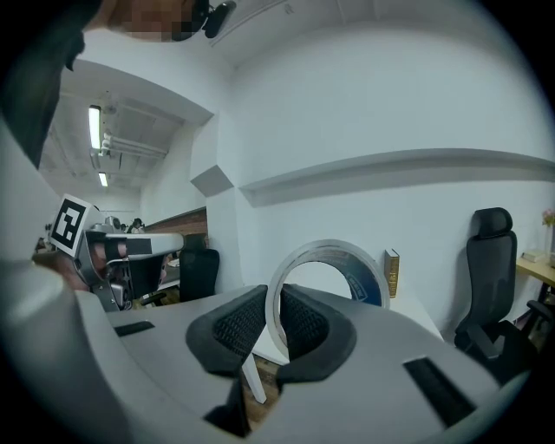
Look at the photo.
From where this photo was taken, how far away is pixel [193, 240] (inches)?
41.9

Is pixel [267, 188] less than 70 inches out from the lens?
Yes

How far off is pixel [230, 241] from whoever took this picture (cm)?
102.1

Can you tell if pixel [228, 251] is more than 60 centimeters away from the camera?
Yes

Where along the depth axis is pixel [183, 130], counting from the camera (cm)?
190.9

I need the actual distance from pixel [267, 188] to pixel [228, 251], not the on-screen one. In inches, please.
24.1

